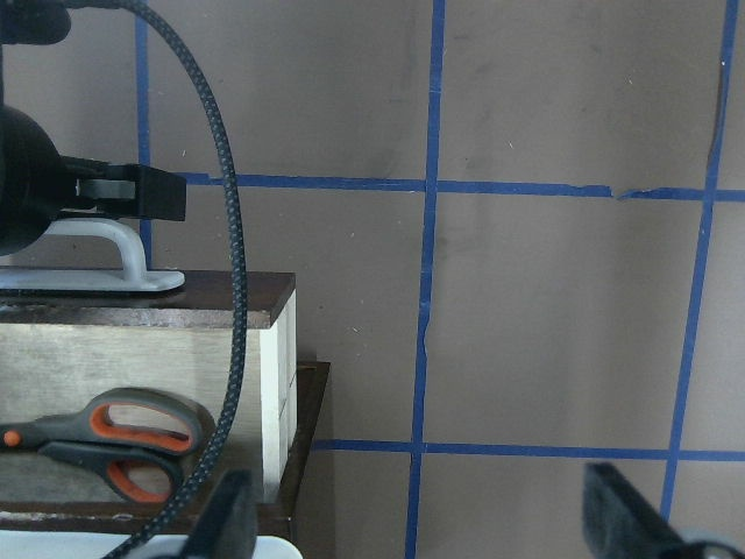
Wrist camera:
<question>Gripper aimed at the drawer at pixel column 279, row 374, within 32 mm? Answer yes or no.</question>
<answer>no</answer>
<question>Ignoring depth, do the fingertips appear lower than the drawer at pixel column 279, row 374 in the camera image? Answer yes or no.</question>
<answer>yes</answer>
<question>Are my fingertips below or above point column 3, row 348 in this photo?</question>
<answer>below</answer>
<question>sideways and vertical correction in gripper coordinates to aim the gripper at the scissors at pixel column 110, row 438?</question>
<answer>left 174 mm, down 54 mm</answer>
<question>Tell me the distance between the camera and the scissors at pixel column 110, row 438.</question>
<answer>326 mm</answer>
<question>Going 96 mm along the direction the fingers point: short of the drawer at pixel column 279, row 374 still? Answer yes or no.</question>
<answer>yes</answer>
